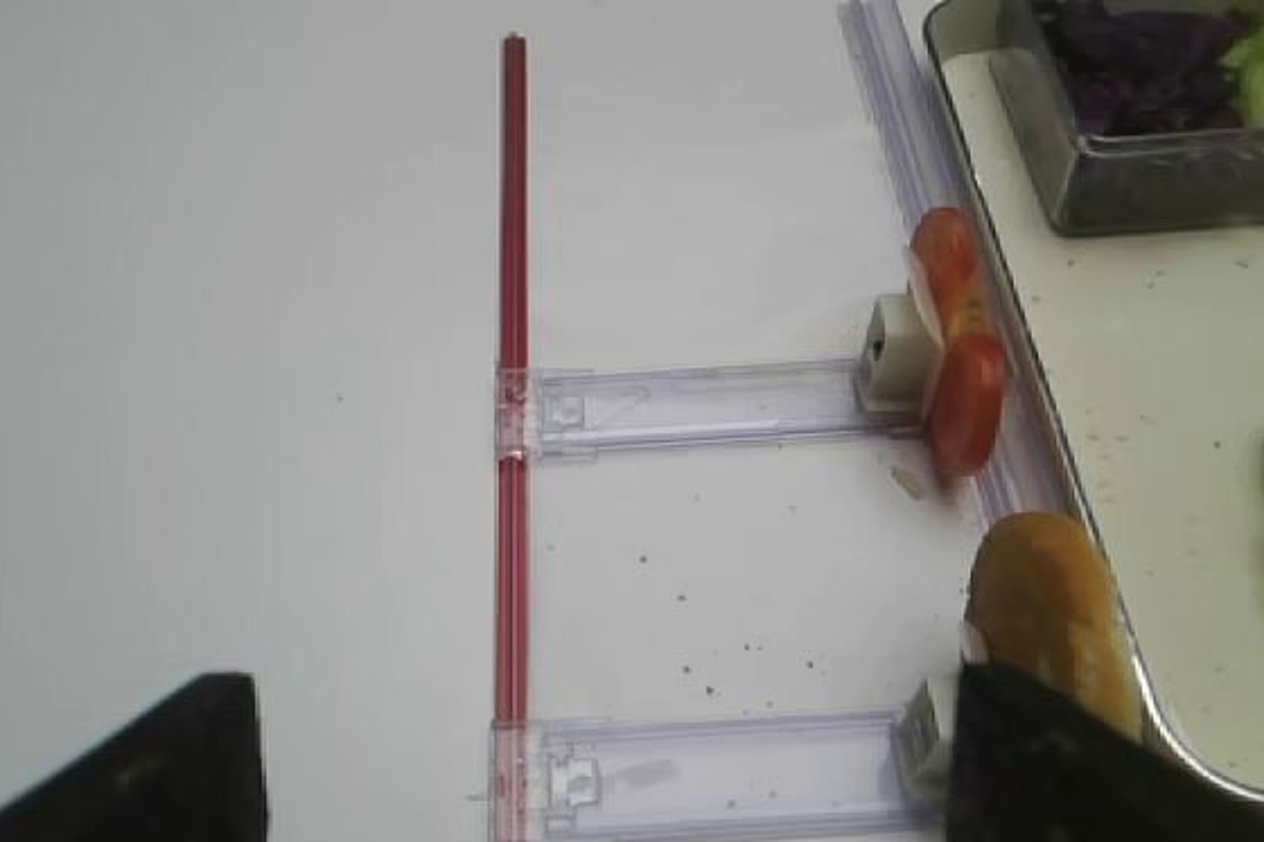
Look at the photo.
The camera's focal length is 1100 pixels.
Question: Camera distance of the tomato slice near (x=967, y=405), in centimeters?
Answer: 34.3 centimeters

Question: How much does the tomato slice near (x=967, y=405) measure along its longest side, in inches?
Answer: 1.9 inches

